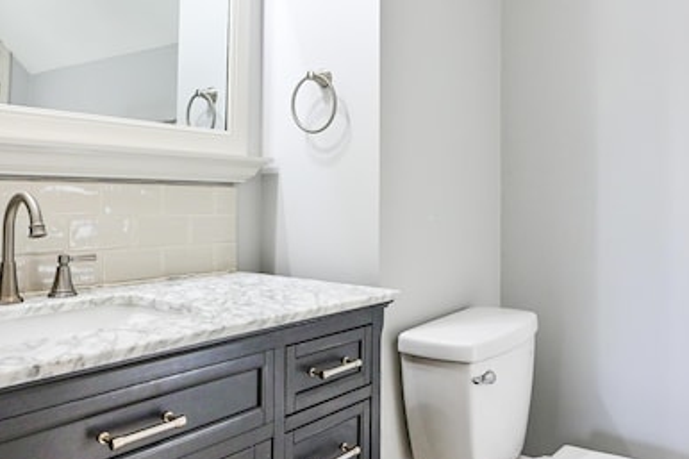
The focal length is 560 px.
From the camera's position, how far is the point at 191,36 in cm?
154

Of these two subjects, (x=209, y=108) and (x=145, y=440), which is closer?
(x=145, y=440)

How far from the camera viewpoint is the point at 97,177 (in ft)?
4.41

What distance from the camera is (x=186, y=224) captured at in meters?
1.54

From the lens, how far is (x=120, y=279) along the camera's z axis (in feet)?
4.63

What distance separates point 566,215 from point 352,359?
1.04m

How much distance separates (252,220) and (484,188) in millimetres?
811

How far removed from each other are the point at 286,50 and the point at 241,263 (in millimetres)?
647

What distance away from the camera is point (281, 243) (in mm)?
1667

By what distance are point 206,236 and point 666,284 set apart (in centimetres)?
138

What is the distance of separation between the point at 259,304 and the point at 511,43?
4.63 feet

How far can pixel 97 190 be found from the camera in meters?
1.36

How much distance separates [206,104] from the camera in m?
1.58

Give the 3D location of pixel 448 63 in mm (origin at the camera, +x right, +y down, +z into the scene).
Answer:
(333, -530, 1722)

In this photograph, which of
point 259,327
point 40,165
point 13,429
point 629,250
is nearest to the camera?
point 13,429

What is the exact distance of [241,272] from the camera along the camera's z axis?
5.53 feet

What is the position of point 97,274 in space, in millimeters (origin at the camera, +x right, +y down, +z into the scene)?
(-581, 100, 1362)

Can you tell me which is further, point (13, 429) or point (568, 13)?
point (568, 13)

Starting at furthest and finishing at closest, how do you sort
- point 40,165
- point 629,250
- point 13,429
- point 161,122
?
point 629,250 → point 161,122 → point 40,165 → point 13,429

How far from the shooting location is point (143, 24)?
1.46 m

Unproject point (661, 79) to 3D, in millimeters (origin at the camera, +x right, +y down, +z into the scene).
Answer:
(987, -468, 1661)

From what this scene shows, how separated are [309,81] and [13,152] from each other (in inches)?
29.3

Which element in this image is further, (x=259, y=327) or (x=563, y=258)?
(x=563, y=258)
